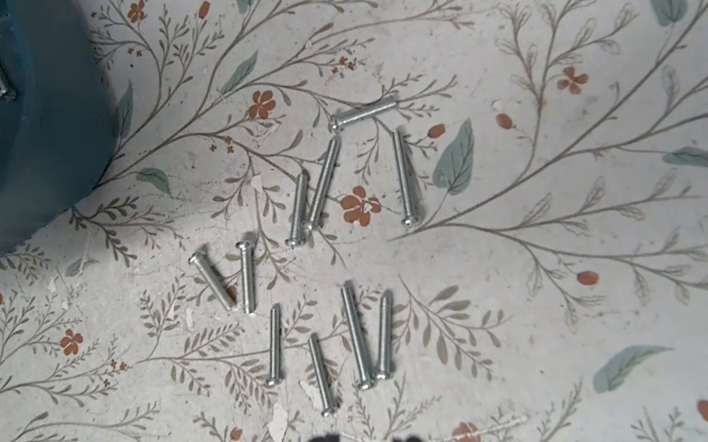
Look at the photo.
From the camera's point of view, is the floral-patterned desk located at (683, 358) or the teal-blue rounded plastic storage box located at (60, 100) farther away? teal-blue rounded plastic storage box
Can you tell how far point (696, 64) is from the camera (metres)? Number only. 0.204
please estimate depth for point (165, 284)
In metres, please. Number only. 0.280
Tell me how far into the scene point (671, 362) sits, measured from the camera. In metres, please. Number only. 0.200
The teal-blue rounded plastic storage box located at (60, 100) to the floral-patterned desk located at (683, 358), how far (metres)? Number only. 0.297
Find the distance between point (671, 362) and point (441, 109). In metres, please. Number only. 0.137
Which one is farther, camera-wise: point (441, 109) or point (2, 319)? point (2, 319)
